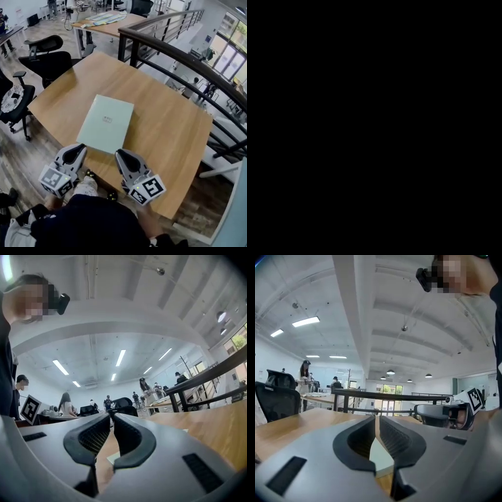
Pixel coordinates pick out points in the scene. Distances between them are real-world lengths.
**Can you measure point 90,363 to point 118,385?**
306 centimetres

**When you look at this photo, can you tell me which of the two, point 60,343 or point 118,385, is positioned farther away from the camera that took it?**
point 118,385

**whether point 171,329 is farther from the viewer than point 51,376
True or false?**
false

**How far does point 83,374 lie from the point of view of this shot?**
435 centimetres

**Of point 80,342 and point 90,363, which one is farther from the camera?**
point 90,363

